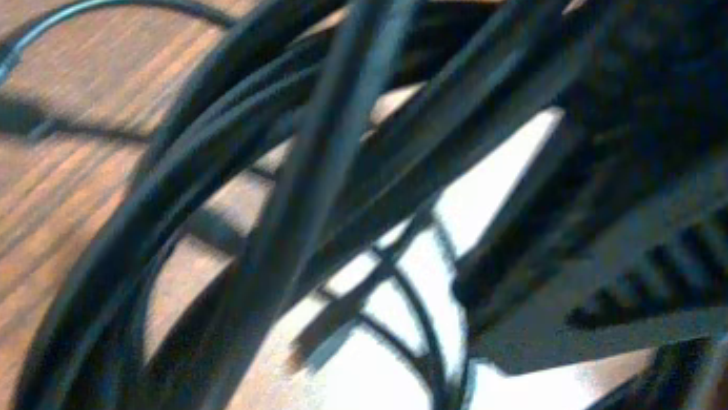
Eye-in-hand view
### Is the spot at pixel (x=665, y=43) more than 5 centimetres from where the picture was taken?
Yes.

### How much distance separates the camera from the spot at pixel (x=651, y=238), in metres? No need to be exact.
0.10 metres.

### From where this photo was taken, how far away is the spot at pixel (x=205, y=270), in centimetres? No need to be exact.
27 centimetres.

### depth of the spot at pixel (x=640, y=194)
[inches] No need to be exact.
4 inches.

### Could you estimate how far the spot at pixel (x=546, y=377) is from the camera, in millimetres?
340 millimetres.

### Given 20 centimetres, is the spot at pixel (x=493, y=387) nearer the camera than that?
No.

